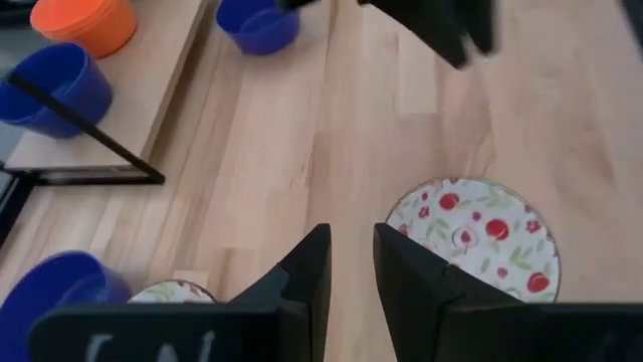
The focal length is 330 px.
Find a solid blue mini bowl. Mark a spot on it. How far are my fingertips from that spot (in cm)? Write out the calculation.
Where the fingertips would meet: pixel (354, 242), depth ~ 11.0 cm
Solid blue mini bowl: pixel (257, 19), depth ~ 49.0 cm
Forward = object depth - fingertip depth = 49.0 - 11.0 = 38.0 cm
Right of the fingertips ~ -11.1 cm
Down from the fingertips ~ -27.0 cm
Distance = sqrt(forward**2 + right**2 + down**2) = sqrt(38.0**2 + (-11.1)**2 + (-27.0)**2) = 47.9 cm
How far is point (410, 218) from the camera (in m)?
0.278
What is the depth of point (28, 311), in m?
0.323
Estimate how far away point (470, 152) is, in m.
0.330
